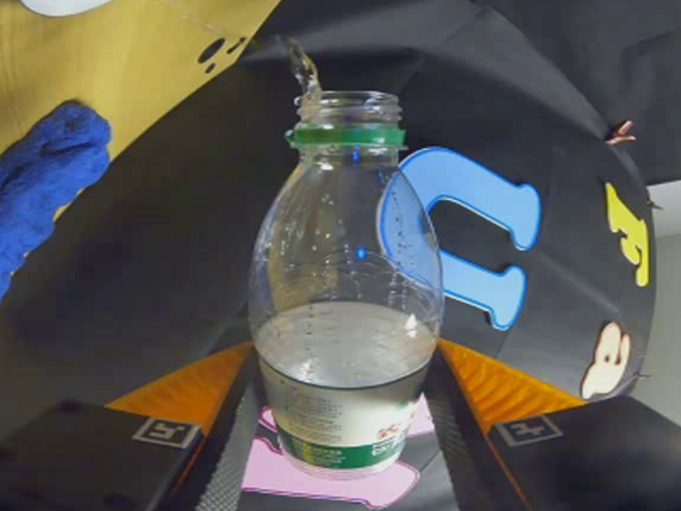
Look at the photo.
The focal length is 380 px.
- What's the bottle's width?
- 56 millimetres.
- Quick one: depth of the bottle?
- 95 millimetres.
